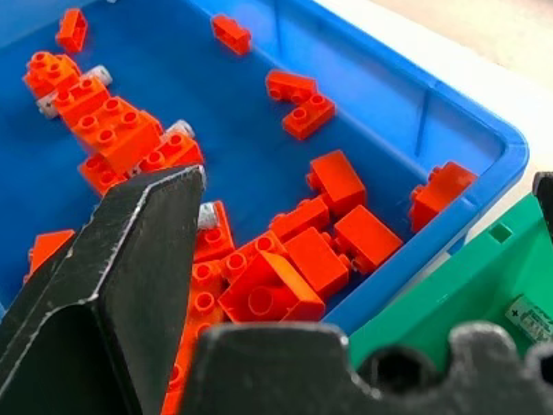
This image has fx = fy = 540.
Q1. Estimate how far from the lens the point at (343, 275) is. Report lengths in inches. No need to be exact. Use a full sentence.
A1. From where the picture was taken, the point at (343, 275) is about 9 inches away.

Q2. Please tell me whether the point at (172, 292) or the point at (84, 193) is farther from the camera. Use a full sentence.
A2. Of the point at (172, 292) and the point at (84, 193), the camera is farther from the point at (84, 193).

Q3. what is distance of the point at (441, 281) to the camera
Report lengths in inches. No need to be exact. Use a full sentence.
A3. Seen from the camera, the point at (441, 281) lies at a depth of 7 inches.

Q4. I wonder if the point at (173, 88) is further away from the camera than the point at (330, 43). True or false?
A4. True.

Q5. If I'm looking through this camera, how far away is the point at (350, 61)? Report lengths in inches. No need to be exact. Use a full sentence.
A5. In this image, the depth of the point at (350, 61) is roughly 11 inches.

